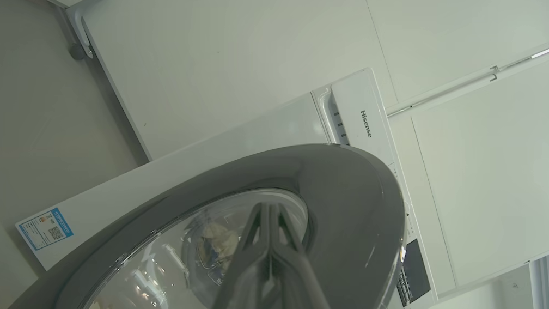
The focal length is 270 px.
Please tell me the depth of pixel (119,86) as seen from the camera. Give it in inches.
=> roughly 38.1 inches
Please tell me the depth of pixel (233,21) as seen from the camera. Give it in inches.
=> roughly 37.1 inches
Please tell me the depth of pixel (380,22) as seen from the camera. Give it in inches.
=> roughly 36.5 inches
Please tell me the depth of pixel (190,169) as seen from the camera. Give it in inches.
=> roughly 18.4 inches
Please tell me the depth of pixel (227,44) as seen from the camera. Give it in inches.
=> roughly 37.6 inches
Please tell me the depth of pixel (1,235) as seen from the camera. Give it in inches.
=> roughly 17.4 inches
